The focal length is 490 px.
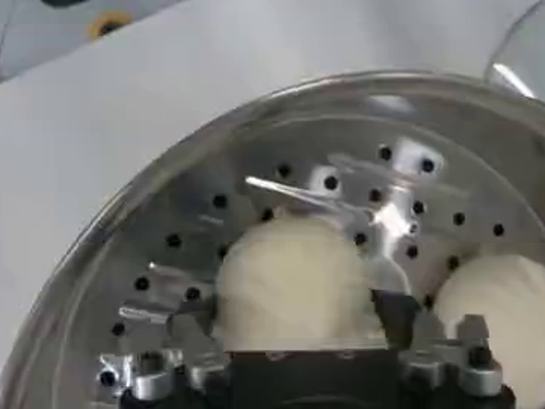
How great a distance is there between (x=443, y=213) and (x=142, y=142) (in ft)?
0.75

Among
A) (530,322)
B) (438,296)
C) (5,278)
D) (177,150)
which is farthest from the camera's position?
(5,278)

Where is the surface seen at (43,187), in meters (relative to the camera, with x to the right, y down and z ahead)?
(-0.169, -0.012, 0.363)

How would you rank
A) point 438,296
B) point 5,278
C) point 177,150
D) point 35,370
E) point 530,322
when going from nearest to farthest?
1. point 177,150
2. point 35,370
3. point 530,322
4. point 438,296
5. point 5,278

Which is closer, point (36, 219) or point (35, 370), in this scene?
point (35, 370)

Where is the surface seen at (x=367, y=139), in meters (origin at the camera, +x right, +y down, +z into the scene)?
(0.048, -0.033, 0.250)

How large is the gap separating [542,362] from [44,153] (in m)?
0.34

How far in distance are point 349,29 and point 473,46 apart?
11.5 centimetres

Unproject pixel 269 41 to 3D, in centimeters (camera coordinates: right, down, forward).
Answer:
(-0.2, -13.1, 39.3)

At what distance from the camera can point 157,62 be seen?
0.38m

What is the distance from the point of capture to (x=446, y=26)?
0.42 metres

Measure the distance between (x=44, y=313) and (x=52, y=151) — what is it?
0.772 feet

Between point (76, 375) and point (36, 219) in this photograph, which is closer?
point (76, 375)

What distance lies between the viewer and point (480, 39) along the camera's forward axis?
1.403 ft

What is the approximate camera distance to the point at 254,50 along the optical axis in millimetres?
391

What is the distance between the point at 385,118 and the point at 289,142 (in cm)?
5.2

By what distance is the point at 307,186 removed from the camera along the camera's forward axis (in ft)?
0.81

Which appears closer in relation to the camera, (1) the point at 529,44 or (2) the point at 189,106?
(2) the point at 189,106

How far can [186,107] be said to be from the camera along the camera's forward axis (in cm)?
38.1

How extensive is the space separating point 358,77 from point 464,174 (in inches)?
4.52

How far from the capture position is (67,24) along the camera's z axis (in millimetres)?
831

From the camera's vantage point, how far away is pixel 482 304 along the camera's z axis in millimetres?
231

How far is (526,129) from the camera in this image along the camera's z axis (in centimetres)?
20.1
